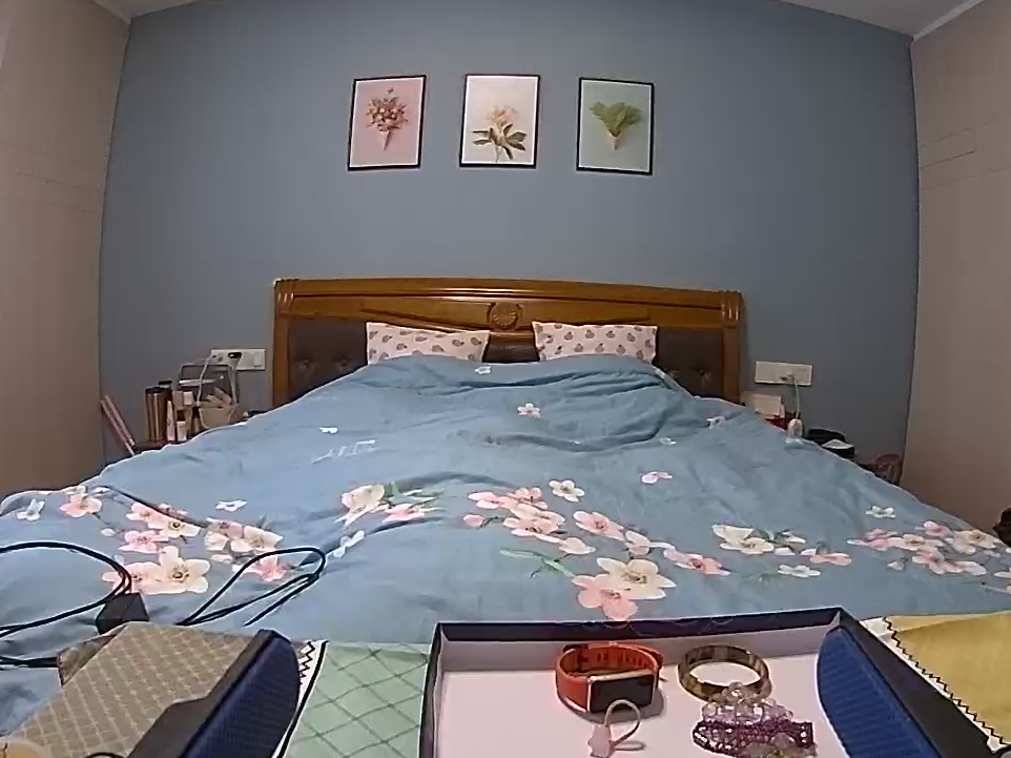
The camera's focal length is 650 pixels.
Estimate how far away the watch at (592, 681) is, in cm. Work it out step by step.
Physical size ≈ 6.4 cm
Edges: (555, 681), (660, 681)
Apparent size = 660 - 555 = 105 px
Distance from the camera = focal length × physical size / apparent size = 650 × 6.4 / 105 = 39.6 cm
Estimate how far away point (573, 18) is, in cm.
222.7
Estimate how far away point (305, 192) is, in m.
2.321
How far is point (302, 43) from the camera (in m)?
2.186
